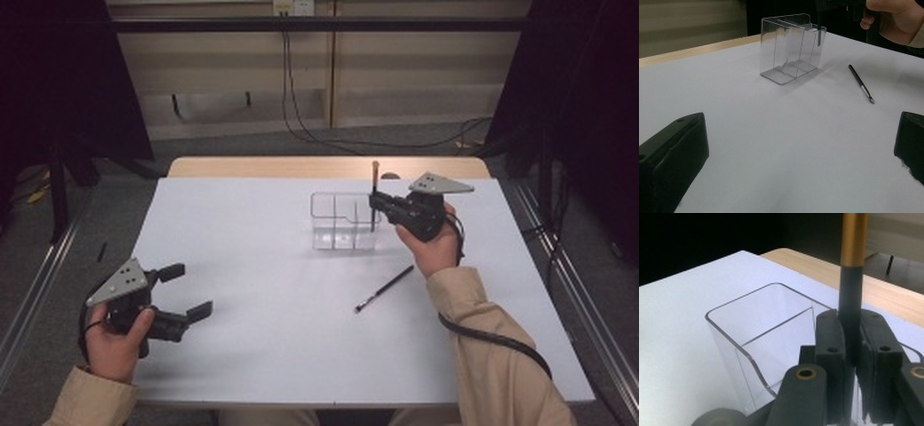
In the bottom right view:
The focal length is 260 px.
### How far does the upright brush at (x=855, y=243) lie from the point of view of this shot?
Looks like 8.5 cm.

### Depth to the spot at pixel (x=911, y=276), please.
Somewhere near 171.2 cm.

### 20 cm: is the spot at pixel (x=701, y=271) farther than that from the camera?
yes

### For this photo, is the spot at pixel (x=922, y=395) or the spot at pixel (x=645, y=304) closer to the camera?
The spot at pixel (x=922, y=395) is the nearer one.

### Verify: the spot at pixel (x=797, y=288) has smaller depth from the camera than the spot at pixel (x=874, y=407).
no

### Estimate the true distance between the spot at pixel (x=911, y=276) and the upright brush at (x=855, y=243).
It's about 186.9 cm.

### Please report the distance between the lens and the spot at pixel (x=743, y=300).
About 19.4 cm.

